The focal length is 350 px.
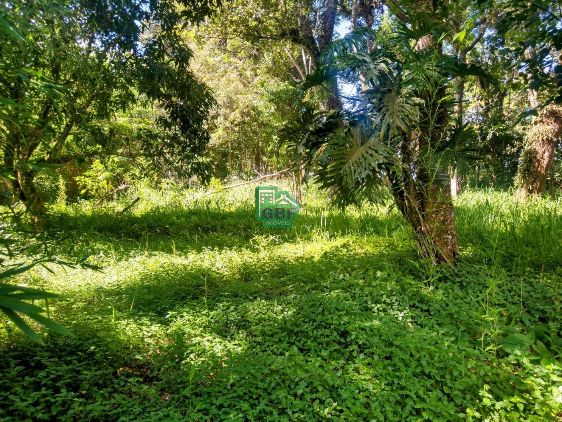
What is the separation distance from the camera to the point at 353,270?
344cm

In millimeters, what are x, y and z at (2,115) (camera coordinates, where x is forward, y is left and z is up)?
(1441, 1137, 391)

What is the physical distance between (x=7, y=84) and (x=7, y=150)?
45 centimetres

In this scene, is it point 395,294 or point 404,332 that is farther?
point 395,294

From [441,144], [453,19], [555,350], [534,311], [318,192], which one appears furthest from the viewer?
[318,192]

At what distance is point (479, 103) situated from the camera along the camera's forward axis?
9234 mm

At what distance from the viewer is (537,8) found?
2334 millimetres

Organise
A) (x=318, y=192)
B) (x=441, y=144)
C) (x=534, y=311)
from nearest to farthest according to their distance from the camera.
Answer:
(x=534, y=311) → (x=441, y=144) → (x=318, y=192)

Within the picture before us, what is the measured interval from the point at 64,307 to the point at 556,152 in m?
12.5

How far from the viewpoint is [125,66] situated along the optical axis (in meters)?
3.90

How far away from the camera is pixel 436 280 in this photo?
9.98ft

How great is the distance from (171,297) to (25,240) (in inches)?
59.8

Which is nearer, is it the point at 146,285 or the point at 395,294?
the point at 395,294

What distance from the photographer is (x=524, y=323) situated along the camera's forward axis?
2.46m

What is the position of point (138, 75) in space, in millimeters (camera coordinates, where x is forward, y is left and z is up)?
(3900, 1576, 1491)

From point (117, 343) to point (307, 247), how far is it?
2724 mm

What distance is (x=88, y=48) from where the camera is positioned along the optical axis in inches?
132

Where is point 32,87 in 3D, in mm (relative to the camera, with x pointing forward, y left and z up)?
(1883, 1323, 658)

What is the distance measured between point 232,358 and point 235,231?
3718 millimetres

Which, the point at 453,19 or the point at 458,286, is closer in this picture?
the point at 458,286

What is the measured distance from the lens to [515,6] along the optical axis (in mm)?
2377

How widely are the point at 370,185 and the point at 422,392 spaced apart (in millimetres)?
1648

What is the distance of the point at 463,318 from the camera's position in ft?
8.15
